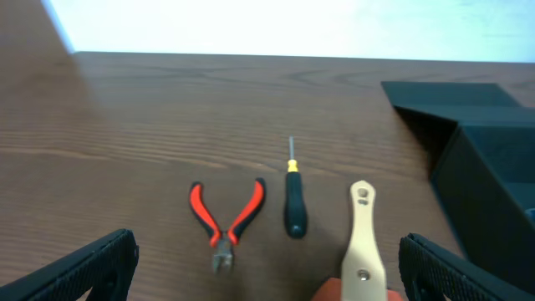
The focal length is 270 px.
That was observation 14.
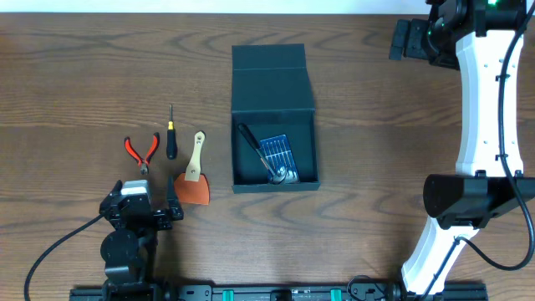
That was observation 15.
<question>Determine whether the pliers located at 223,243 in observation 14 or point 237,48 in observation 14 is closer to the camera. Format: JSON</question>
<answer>{"result": "pliers located at 223,243 in observation 14"}</answer>
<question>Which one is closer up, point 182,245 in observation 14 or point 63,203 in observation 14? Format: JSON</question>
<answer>{"result": "point 182,245 in observation 14"}</answer>
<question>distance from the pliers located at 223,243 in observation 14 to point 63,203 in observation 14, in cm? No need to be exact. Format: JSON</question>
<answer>{"result_cm": 20}</answer>
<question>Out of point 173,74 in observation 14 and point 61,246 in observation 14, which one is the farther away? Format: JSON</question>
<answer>{"result": "point 173,74 in observation 14"}</answer>
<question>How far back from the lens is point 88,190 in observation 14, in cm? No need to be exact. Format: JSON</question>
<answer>{"result_cm": 32}</answer>
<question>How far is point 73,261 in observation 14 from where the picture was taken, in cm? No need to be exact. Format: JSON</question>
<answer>{"result_cm": 7}</answer>
